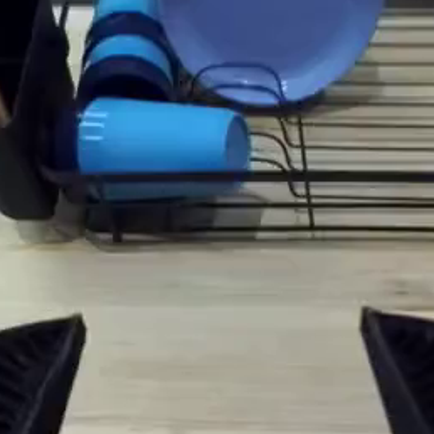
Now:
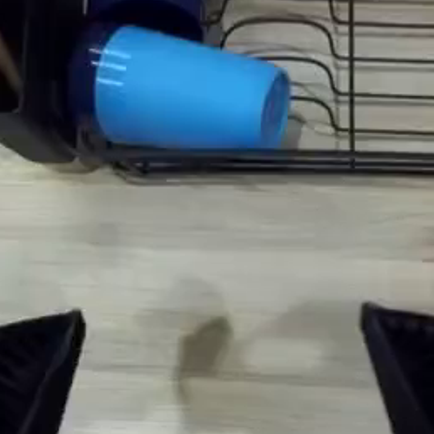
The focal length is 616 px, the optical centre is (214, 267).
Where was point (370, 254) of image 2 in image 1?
[338, 304]
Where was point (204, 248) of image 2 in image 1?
[175, 303]
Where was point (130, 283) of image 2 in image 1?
[100, 337]
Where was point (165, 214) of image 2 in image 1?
[138, 275]
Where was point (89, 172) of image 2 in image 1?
[66, 242]
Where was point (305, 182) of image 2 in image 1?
[270, 246]
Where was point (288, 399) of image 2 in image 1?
out of view
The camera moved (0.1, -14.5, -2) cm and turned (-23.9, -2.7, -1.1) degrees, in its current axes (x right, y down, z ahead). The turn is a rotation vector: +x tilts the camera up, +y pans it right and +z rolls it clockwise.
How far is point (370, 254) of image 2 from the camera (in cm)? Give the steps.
Same point in image 1: (338, 304)
Lens distortion: small
Corrected for the turn = (338, 304) rotated by (23.9, 2.7, 1.1) degrees = (380, 39)
Disparity in y = 39 - 254 = -215 px
Pixels from centre = 39 - 267 = -228 px
Depth = (focal length * move down - pixels from centre * move ahead) / disparity = (616 * (-14.5) - (-228) * (-2)) / (-215) = (-8932 - 456) / (-215) = -9388 / (-215) = 43.7 cm
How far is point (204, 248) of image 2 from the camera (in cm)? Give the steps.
Same point in image 1: (175, 303)
Lens distortion: small
Corrected for the turn = (175, 303) rotated by (23.9, 2.7, 1.1) degrees = (205, 36)
Disparity in y = 36 - 248 = -212 px
Pixels from centre = 36 - 267 = -231 px
Depth = (focal length * move down - pixels from centre * move ahead) / disparity = (616 * (-14.5) - (-231) * (-2)) / (-212) = (-8932 - 462) / (-212) = -9394 / (-212) = 44.3 cm
